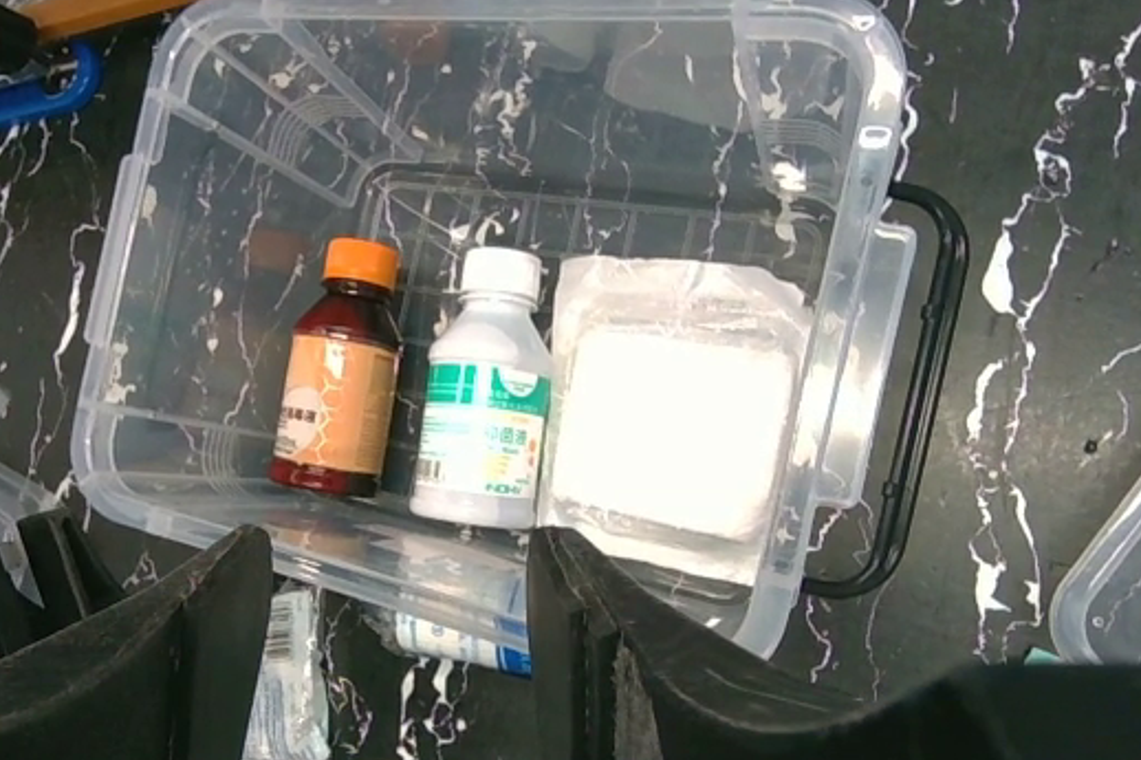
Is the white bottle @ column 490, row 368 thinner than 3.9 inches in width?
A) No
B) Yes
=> B
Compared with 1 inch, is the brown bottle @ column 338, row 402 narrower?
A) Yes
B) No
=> B
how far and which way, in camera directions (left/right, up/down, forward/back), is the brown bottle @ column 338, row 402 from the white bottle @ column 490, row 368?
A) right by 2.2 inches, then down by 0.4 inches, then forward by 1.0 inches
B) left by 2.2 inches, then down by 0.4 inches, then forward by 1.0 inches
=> B
